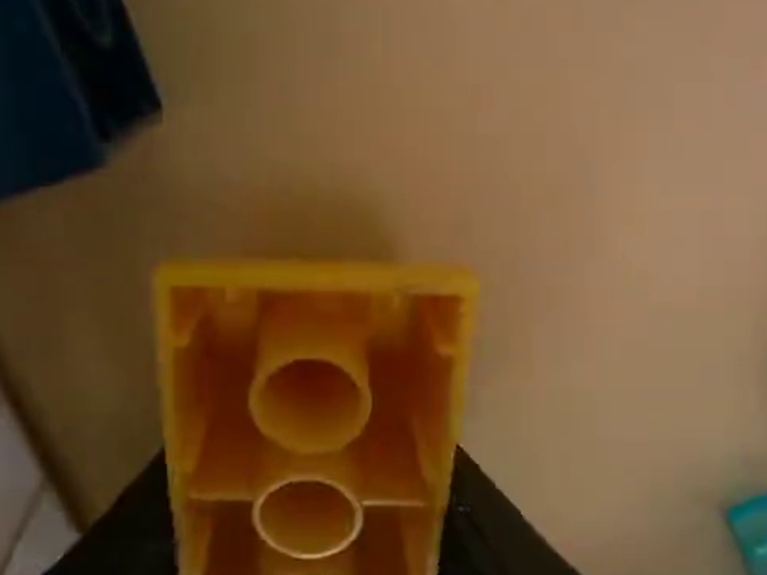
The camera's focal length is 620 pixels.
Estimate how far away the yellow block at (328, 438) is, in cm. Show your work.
Actual span ≈ 3.1 cm
Opposite edges: (165, 438), (456, 438)
Span in pixels = 456 − 165 = 291 px
Depth = focal length × actual span ÷ span in pixels = 620 × 3.1 ÷ 291 = 6.6 cm
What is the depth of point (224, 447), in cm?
7.2
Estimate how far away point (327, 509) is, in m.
0.073
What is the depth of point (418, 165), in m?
0.080
